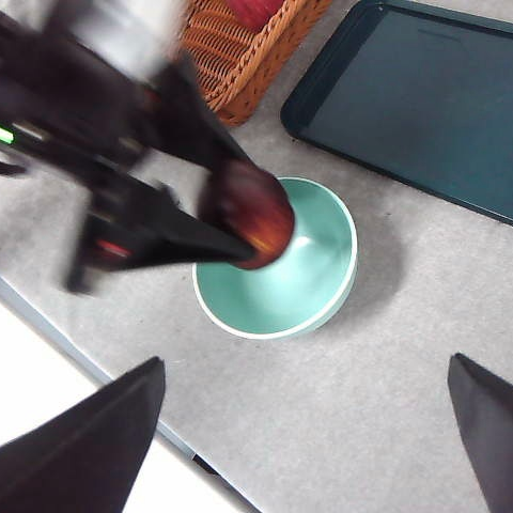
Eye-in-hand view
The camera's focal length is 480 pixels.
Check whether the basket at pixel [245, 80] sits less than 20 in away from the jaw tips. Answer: yes
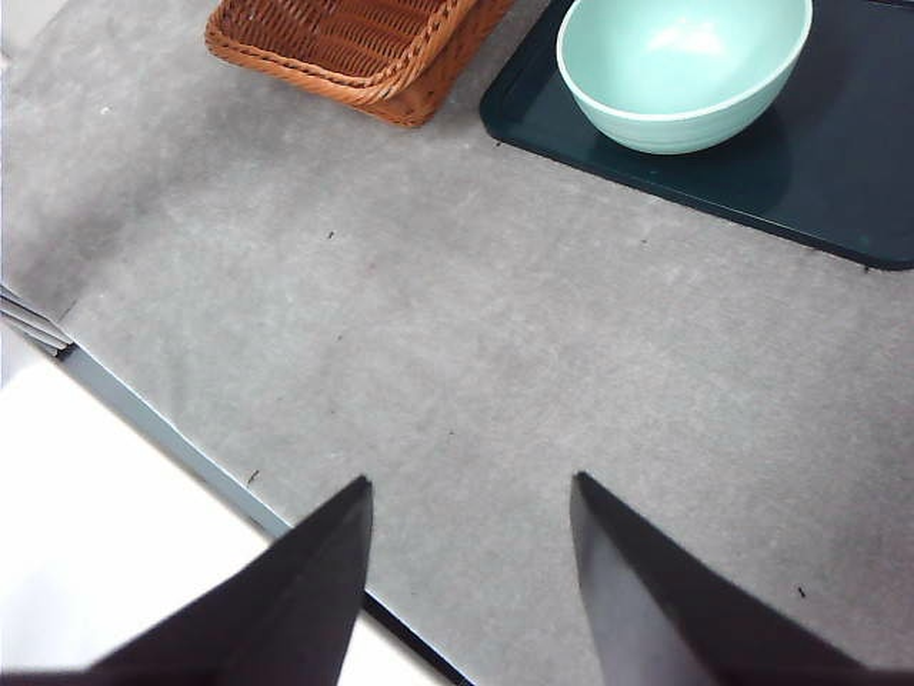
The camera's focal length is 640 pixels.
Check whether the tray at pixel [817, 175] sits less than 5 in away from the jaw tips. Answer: no
